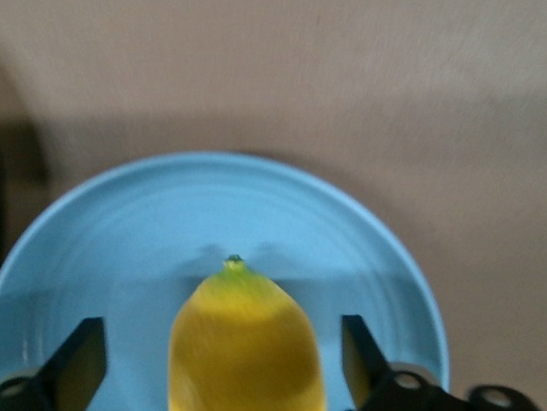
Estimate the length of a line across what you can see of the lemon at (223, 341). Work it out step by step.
Physical size ≈ 5.6 cm
Edges: (169, 341), (316, 341)
Size in the image = 316 - 169 = 147 px
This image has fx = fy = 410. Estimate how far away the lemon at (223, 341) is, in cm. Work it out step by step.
Depth = focal length × physical size / size in the image = 410 × 5.6 / 147 = 15.6 cm
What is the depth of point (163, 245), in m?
0.193
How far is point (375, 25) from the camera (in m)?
0.178
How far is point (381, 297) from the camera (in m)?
0.193
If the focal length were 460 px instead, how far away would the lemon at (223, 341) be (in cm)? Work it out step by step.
Depth = focal length × physical size / size in the image = 460 × 5.6 / 147 = 17.5 cm
